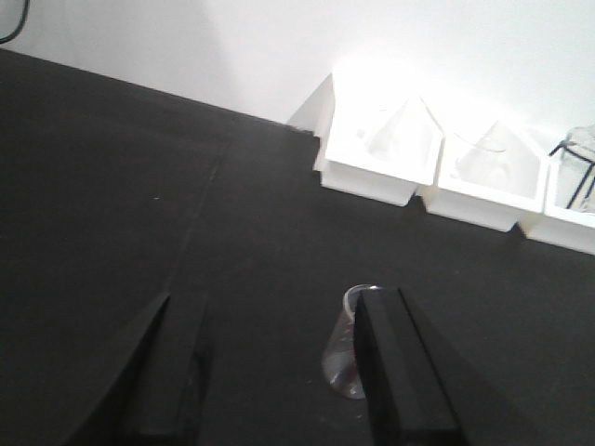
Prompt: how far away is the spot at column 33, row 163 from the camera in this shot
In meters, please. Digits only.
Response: 0.524

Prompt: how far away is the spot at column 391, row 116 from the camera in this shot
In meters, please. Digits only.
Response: 0.772

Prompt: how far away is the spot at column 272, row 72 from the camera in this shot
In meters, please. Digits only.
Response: 0.783

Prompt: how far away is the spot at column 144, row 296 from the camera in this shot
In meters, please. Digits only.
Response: 0.398

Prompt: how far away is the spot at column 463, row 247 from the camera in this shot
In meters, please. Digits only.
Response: 0.614

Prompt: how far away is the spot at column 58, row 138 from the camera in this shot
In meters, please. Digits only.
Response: 0.583

